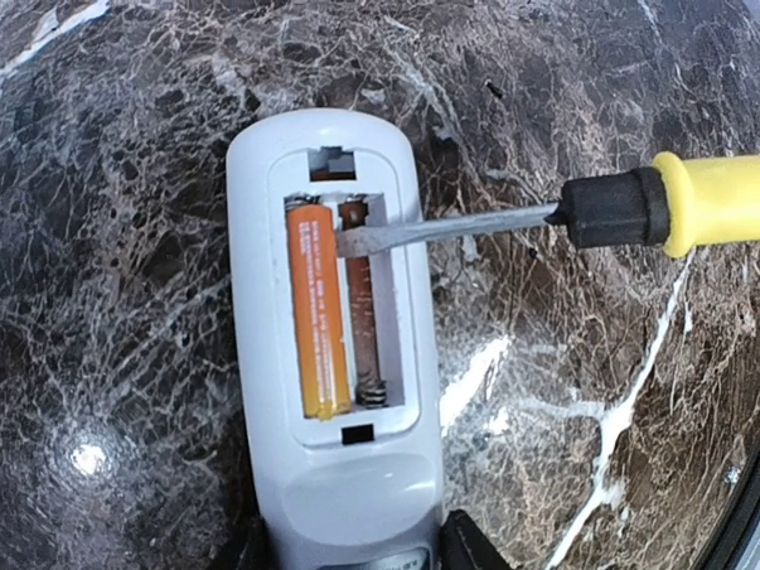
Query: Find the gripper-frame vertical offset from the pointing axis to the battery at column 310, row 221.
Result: Up: 6.7 cm
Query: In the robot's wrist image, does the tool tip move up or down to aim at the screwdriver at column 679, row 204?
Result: Up
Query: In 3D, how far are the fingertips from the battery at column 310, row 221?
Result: Roughly 7.2 cm
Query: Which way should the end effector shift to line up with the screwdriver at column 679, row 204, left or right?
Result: Right
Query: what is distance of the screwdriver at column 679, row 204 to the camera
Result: Roughly 5.6 cm
